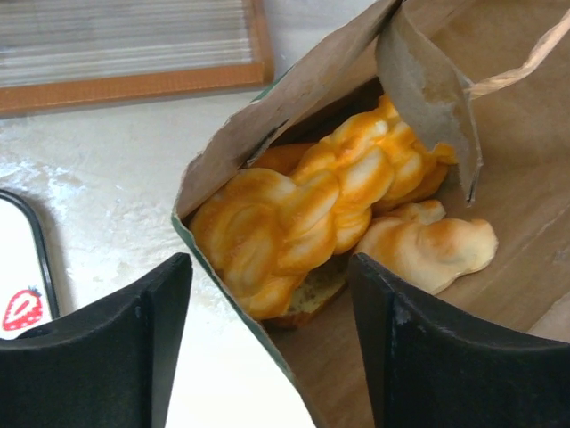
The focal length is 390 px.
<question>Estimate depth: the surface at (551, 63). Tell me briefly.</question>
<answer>The z-distance from the camera to the surface at (551, 63) is 21 centimeters.</answer>
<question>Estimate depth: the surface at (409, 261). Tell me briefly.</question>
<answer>The z-distance from the camera to the surface at (409, 261) is 21 centimeters.</answer>
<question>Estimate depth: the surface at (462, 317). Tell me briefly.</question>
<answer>The z-distance from the camera to the surface at (462, 317) is 9 centimeters.</answer>
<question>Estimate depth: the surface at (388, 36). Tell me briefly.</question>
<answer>The z-distance from the camera to the surface at (388, 36) is 15 centimeters.</answer>
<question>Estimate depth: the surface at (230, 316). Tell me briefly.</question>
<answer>The z-distance from the camera to the surface at (230, 316) is 36 centimeters.</answer>
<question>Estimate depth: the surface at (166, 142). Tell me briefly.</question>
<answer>The z-distance from the camera to the surface at (166, 142) is 36 centimeters.</answer>
